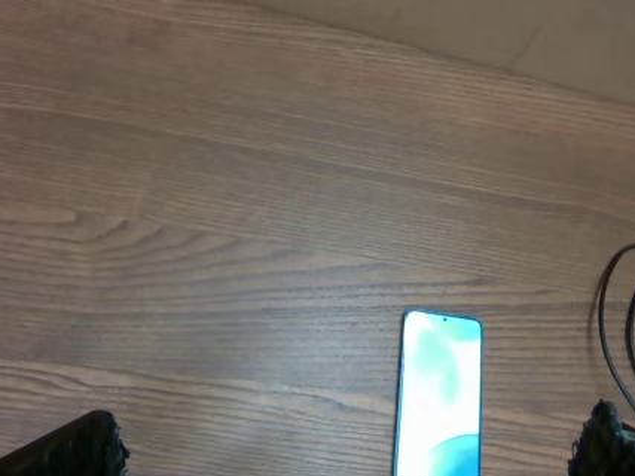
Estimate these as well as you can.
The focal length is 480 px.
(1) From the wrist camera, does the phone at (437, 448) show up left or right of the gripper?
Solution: In the photo, the phone is found to the right of the gripper.
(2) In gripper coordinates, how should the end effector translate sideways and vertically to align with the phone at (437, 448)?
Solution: Aligning the claw with the phone at (437, 448) in the gripper frame takes 68 mm to the right and 242 mm down.
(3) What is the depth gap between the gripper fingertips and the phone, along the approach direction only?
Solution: The remaining forward travel before the fingers are even with the phone is 228 mm.
